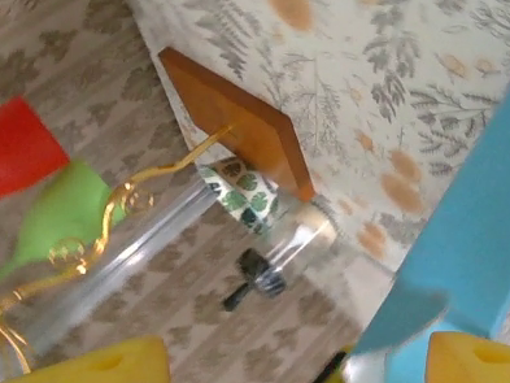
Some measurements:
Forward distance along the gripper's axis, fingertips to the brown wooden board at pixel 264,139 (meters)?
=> 0.398 m
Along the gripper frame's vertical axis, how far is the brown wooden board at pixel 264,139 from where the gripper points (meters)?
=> 0.118 m down
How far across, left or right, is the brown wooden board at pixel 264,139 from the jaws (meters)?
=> 0.026 m to the left
